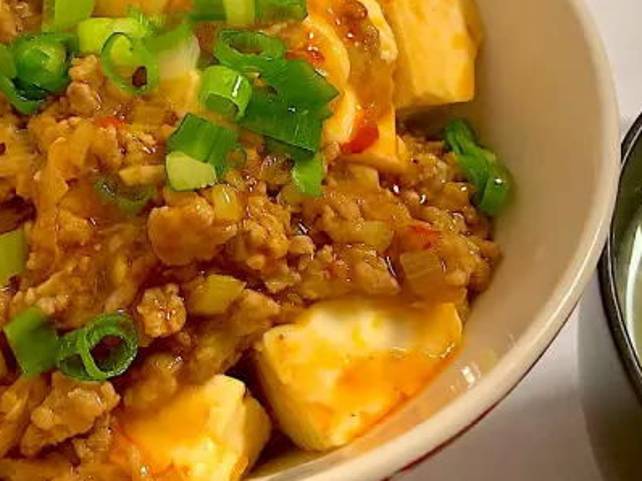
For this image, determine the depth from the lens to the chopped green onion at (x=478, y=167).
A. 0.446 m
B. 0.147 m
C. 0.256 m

C

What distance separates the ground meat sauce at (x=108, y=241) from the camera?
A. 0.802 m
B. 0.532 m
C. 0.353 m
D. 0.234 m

D

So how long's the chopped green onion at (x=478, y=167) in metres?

0.018 m.

